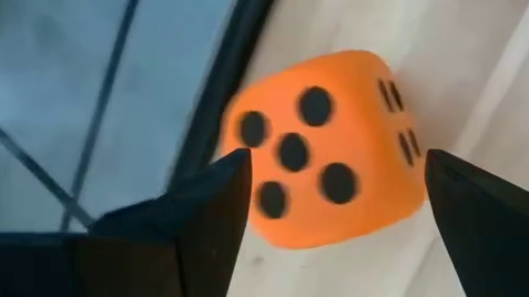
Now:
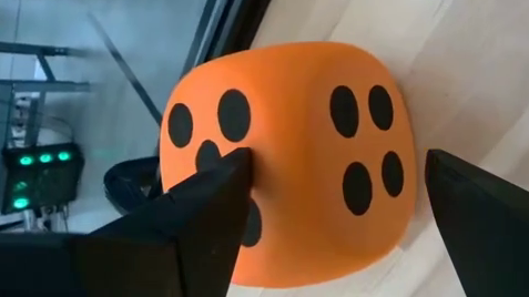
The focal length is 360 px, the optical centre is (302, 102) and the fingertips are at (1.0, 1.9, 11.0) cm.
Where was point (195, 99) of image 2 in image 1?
[270, 102]
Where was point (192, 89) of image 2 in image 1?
[264, 95]
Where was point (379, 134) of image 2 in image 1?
[402, 114]
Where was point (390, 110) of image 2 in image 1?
[400, 98]
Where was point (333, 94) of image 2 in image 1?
[379, 84]
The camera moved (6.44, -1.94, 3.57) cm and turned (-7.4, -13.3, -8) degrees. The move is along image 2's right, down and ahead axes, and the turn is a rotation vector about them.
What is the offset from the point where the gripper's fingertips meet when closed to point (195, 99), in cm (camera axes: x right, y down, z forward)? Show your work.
Same point in image 1: (270, 102)
Lens distortion: small
Without the rotation = (270, 102) rotated by (7.4, 13.3, 8) degrees = (358, 56)
Shift in x = 358 − 195 = 163 px
Pixels from centre = 358 − 302 = 56 px
Depth = (focal length × move right − pixels from centre × move ahead) ÷ shift = (360 × 6.44 − 56 × 3.57) ÷ 163 = (2318.4 − 199.92) ÷ 163 = 2118.48 ÷ 163 = 13.0 cm
Right of the camera = (x − centre x) × depth ÷ focal length = (195 − 302) × 13.0 ÷ 360 = -3.9 cm
Down from the camera = (y − centre y) × depth ÷ focal length = (99 − 102) × 13.0 ÷ 360 = -0.1 cm
Offset = (right, down, depth) − fingertips = (-3.9, -0.1, 13.0) − (1.0, 1.9, 11.0) = (-4.9, -2.0, 2.0) cm
Between the fingers? no
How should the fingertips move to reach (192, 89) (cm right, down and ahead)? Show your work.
Same point in image 1: (264, 95)
Lens distortion: small
Without the rotation = (264, 95) rotated by (7.4, 13.3, 8) degrees = (353, 49)
Shift in x = 353 − 192 = 161 px
Pixels from centre = 353 − 302 = 51 px
Depth = (focal length × move right − pixels from centre × move ahead) ÷ shift = (360 × 6.44 − 51 × 3.57) ÷ 161 = (2318.4 − 182.07) ÷ 161 = 2136.33 ÷ 161 = 13.3 cm
Right of the camera = (x − centre x) × depth ÷ focal length = (192 − 302) × 13.3 ÷ 360 = -4.1 cm
Down from the camera = (y − centre y) × depth ÷ focal length = (89 − 102) × 13.3 ÷ 360 = -0.5 cm
Offset = (right, down, depth) − fingertips = (-4.1, -0.5, 13.3) − (1.0, 1.9, 11.0) = (-5.1, -2.4, 2.3) cm
Between the fingers? no
